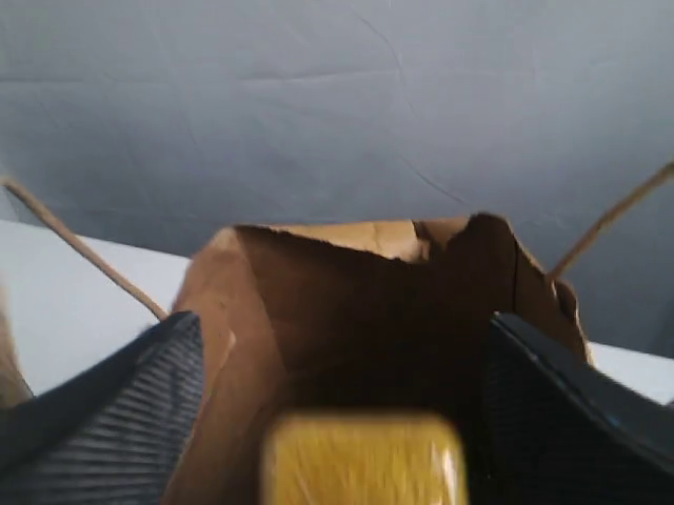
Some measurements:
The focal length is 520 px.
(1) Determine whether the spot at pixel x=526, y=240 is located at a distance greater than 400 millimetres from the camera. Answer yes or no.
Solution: Yes.
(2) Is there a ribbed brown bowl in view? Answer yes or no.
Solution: No.
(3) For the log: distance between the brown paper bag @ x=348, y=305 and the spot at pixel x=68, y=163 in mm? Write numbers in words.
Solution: Seven hundred ninety millimetres.
